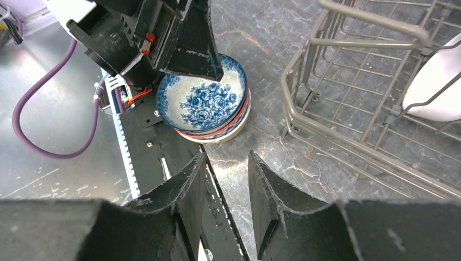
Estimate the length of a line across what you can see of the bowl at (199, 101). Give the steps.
True size: about 11.6 cm
Opposite edges: (160, 114), (246, 82)
Apparent size = sqrt((246 - 160)^2 + (114 - 82)^2) = 92 px
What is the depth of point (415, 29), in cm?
12.1
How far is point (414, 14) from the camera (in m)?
0.382
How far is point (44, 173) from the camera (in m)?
0.403
